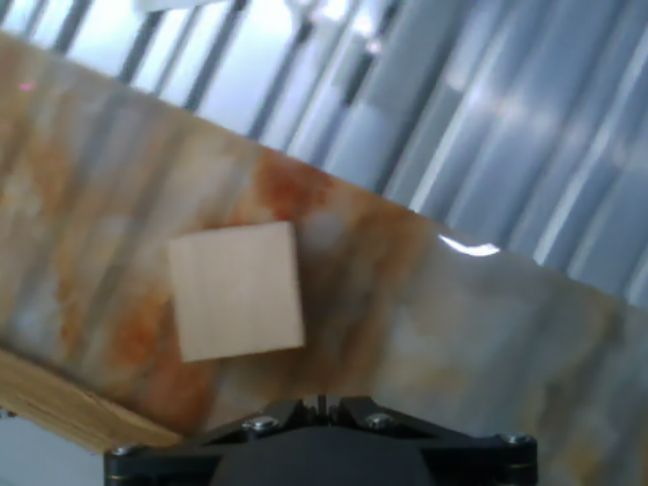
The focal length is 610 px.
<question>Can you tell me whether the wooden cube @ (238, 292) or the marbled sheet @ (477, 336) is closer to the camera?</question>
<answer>the wooden cube</answer>
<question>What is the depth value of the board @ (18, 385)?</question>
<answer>about 34.5 cm</answer>
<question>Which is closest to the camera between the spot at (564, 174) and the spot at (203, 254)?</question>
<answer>the spot at (203, 254)</answer>
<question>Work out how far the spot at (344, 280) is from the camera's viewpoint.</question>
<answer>about 35.5 cm</answer>
